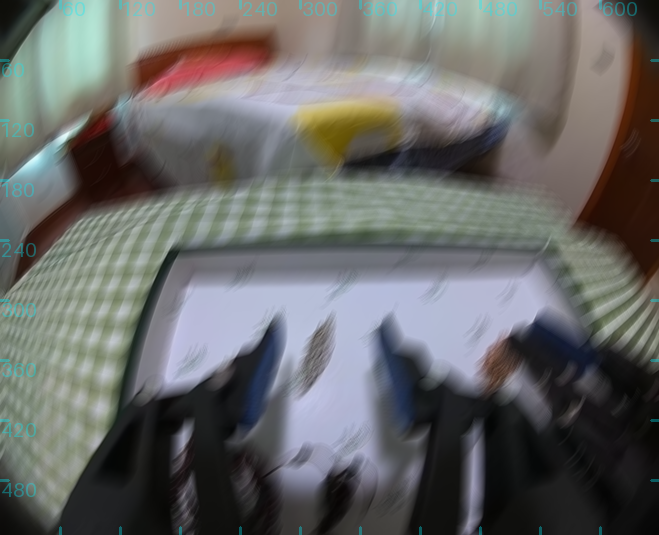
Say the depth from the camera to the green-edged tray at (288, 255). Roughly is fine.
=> ~18 centimeters
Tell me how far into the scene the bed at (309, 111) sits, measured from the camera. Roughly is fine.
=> ~30 centimeters
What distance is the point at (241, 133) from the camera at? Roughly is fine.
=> ~36 centimeters
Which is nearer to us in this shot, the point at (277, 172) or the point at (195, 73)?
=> the point at (277, 172)
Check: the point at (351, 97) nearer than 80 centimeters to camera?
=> yes
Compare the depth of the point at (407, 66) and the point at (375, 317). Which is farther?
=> the point at (407, 66)
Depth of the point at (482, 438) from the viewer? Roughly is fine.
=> ~5 centimeters
